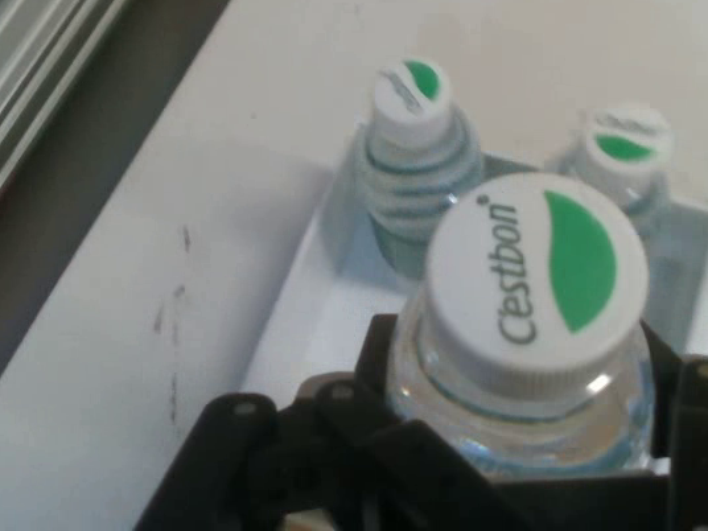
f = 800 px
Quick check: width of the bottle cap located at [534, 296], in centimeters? ~3.4 centimeters
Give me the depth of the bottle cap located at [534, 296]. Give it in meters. ~0.125 meters
